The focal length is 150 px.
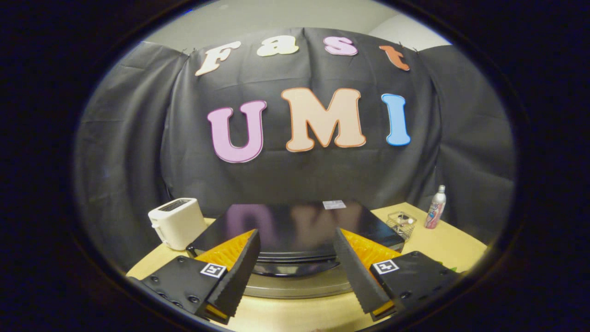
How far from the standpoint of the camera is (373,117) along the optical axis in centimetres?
61.2

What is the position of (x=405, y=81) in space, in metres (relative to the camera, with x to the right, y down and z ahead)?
(0.660, -0.641, 0.574)

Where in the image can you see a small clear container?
(401, 222)

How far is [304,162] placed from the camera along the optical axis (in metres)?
0.650

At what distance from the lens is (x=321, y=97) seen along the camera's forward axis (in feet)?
1.928

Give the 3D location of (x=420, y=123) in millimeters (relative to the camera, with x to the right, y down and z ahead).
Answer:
(706, -324, 615)

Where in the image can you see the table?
(456, 242)

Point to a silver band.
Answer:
(300, 286)

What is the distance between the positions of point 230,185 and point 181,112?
573mm

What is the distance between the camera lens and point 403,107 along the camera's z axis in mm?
604

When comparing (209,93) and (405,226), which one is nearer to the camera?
(405,226)

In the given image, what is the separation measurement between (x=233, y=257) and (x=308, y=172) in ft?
1.926

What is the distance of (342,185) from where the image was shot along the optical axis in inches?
26.42

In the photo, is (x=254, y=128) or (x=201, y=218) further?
(x=254, y=128)

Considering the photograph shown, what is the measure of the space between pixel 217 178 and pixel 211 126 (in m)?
0.299

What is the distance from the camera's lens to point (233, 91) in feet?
1.934

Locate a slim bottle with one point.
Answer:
(436,208)

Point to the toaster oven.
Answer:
[295,226]

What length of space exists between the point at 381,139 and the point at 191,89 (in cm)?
108.4

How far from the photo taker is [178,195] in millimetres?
677

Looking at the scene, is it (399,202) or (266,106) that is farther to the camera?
(399,202)

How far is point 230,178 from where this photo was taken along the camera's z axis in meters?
0.680

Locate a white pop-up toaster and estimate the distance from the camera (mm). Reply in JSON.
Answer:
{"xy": [177, 222], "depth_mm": 322}
